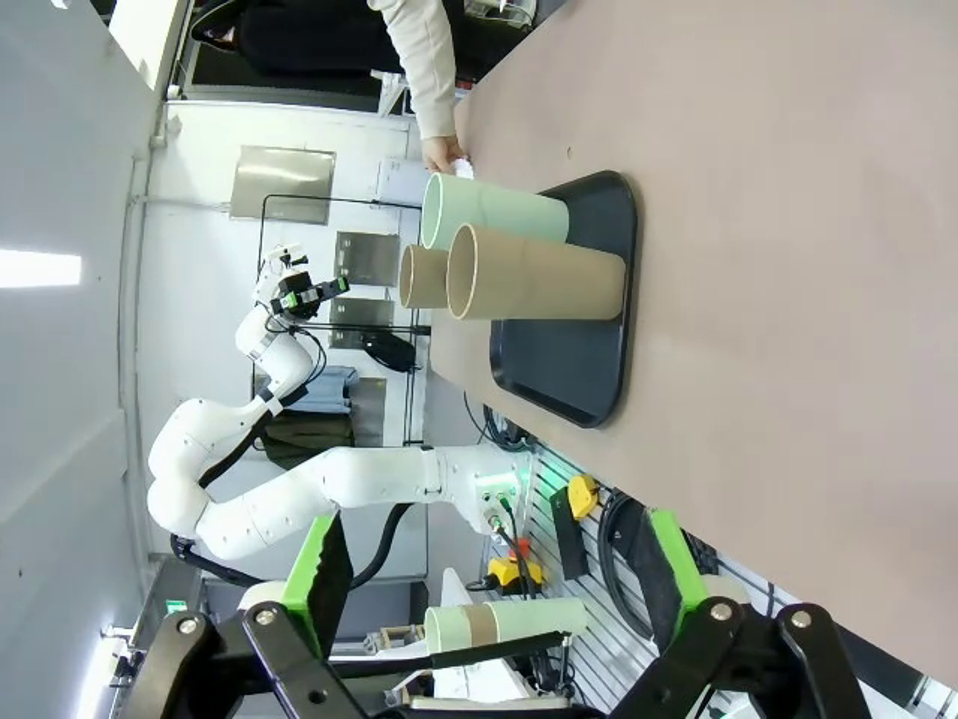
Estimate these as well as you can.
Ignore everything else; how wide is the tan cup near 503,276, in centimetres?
6.9

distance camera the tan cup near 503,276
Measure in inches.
17.3

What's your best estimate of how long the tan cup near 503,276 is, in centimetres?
16.7

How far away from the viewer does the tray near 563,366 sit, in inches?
24.1

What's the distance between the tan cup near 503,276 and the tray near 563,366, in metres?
0.202

